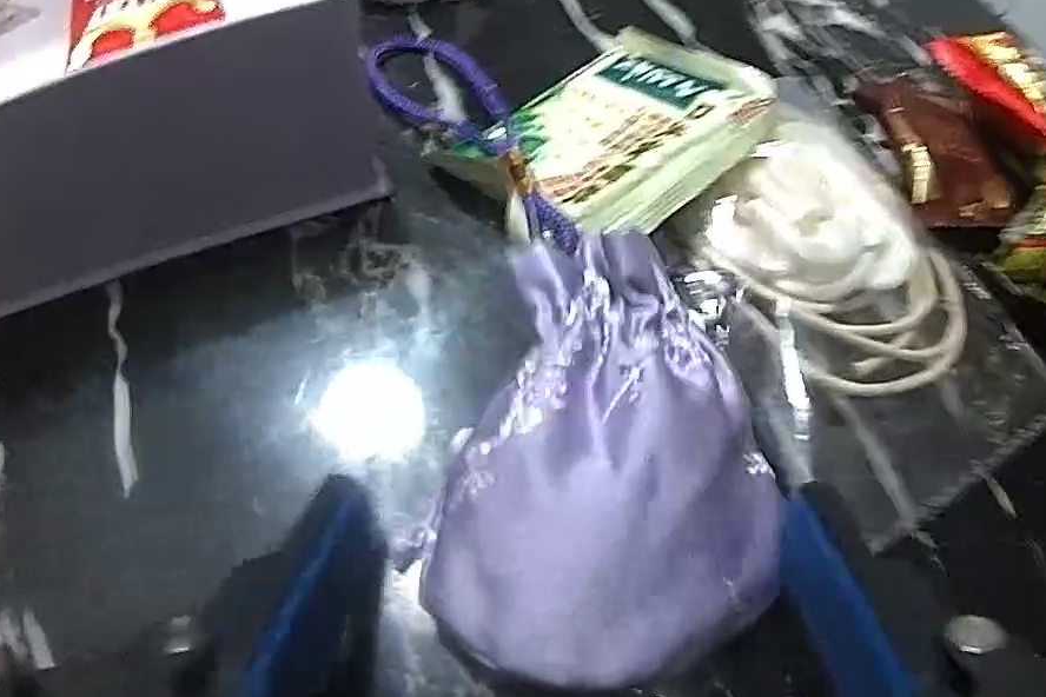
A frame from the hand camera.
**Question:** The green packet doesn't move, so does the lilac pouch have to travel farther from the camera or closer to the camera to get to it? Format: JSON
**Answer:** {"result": "farther"}

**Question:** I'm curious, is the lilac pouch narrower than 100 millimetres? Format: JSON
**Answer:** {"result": true}

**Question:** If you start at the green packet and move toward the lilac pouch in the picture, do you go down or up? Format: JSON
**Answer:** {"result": "down"}

